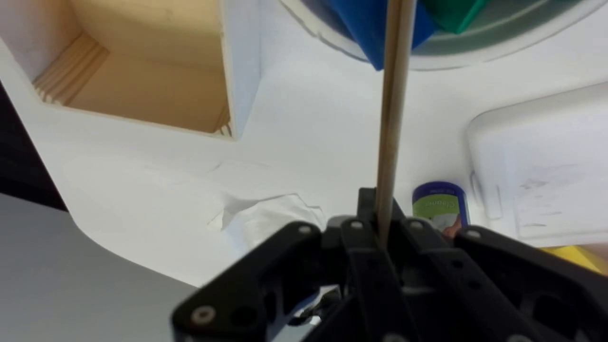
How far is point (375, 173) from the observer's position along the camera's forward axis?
1.092 feet

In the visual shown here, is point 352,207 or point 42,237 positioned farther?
point 42,237

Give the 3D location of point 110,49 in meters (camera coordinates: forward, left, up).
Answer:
(0.255, 0.143, 0.090)

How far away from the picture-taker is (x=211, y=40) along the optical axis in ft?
0.786

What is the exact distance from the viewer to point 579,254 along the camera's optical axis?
0.373 metres

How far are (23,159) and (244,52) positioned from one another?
2.352 m

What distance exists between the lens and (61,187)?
17.67 inches

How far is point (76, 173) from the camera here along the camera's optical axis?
1.369 feet

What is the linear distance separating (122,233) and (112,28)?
394 millimetres

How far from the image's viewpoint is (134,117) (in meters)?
0.227

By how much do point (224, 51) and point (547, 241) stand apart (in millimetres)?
376

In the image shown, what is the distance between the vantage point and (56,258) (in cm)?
213.0

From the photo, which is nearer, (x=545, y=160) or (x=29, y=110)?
(x=545, y=160)

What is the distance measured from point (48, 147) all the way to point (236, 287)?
0.390 meters

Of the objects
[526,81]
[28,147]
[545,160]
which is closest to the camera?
[526,81]

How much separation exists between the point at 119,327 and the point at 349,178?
7.326 feet

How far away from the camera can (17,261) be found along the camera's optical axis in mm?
2046

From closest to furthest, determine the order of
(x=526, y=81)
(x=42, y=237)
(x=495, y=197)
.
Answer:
(x=526, y=81)
(x=495, y=197)
(x=42, y=237)

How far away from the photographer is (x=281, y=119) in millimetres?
294

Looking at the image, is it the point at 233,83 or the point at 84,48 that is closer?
the point at 233,83

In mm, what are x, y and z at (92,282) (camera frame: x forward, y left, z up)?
(2130, 1301, -673)

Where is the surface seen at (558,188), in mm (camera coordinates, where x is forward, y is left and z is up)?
(302, -218, -14)

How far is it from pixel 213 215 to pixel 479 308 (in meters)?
0.406
